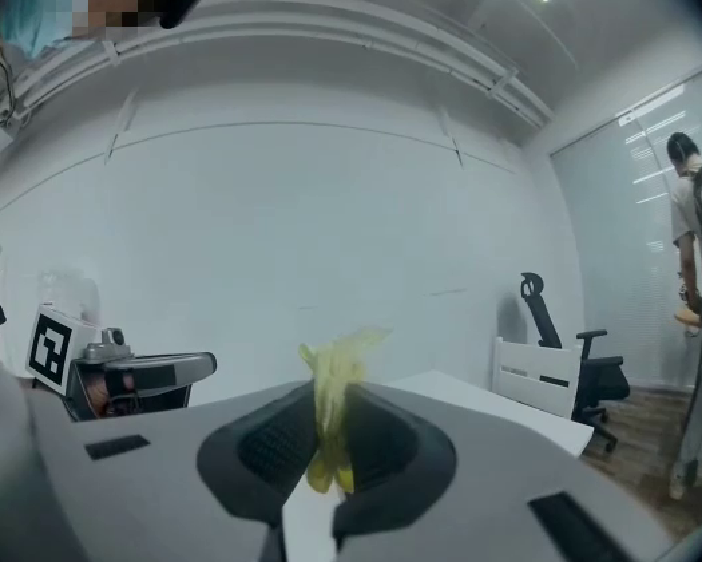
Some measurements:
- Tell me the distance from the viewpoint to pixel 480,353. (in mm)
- 1209 millimetres.
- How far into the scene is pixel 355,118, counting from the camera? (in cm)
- 115.2 centimetres.
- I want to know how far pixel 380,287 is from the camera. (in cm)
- 104.9 centimetres.
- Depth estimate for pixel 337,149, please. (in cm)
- 108.2 centimetres.
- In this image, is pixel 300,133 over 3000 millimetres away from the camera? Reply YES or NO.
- NO.
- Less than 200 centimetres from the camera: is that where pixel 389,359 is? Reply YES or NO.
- YES.
